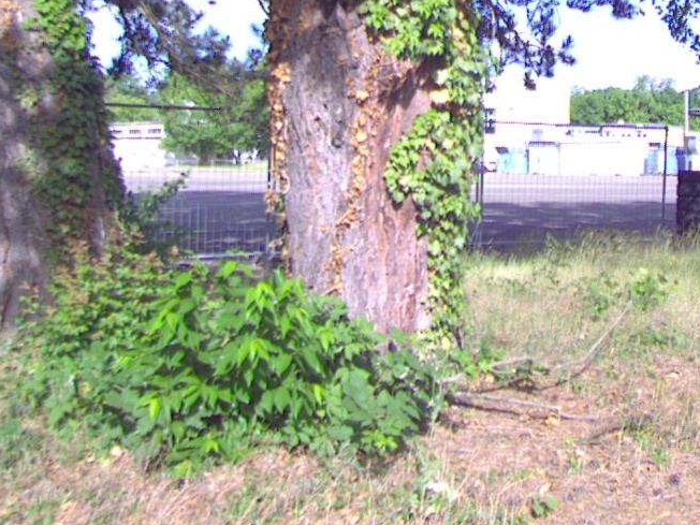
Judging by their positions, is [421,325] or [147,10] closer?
[421,325]

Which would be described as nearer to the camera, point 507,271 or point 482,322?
point 482,322

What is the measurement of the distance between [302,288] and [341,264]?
41 cm

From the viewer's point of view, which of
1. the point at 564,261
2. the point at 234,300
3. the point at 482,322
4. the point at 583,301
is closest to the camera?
the point at 234,300

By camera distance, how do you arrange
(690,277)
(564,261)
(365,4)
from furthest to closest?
1. (564,261)
2. (690,277)
3. (365,4)

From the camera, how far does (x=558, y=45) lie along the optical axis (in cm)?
1289

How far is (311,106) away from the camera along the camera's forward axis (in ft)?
14.9

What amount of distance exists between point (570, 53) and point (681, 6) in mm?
1469

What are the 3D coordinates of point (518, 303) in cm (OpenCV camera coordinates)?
(131, 30, 823)

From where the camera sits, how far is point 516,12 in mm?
12402

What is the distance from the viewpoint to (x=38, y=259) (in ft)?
19.3

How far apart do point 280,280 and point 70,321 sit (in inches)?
40.5

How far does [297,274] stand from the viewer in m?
4.73

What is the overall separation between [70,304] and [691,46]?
1006 cm

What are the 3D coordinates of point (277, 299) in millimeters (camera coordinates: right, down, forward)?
(-267, 130, 4211)

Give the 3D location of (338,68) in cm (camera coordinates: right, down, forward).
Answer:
(-4, -79, 450)

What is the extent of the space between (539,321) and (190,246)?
3.23m

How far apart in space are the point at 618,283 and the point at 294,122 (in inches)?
209

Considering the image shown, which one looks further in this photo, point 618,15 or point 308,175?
point 618,15

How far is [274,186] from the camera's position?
4953mm

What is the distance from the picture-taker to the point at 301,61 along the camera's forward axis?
181 inches

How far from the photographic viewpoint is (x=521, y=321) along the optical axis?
714 centimetres

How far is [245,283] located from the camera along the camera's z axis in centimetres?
418
